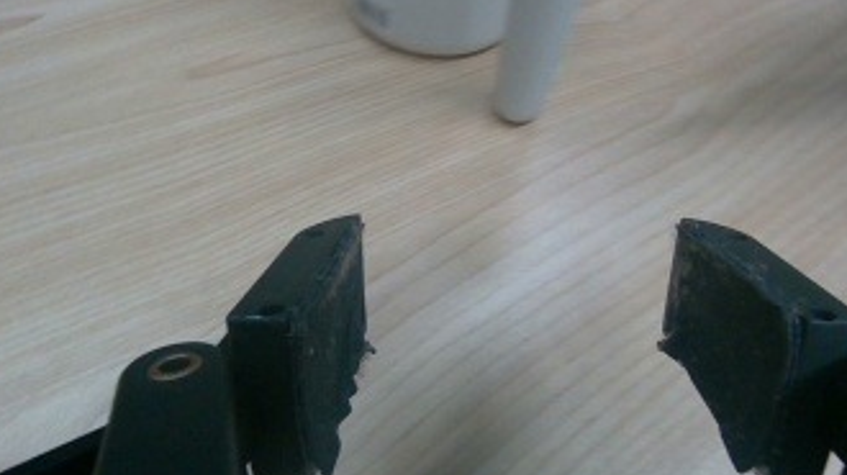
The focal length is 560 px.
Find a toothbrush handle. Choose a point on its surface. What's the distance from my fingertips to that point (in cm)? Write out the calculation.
Where the fingertips would meet: at (514, 278), depth ≈ 11.4 cm
Toothbrush handle: at (540, 37), depth ≈ 16.2 cm
Forward = object depth - fingertip depth = 16.2 - 11.4 = 4.8 cm
Right of the fingertips ≈ 1.2 cm
Down from the fingertips ≈ -6.7 cm
Total distance = √(forward² + right² + down²) = √(4.8² + 1.2² + (-6.7)²) = 8.3 cm
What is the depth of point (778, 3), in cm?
26.0
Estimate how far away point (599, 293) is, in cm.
16.2
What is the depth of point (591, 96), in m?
0.209
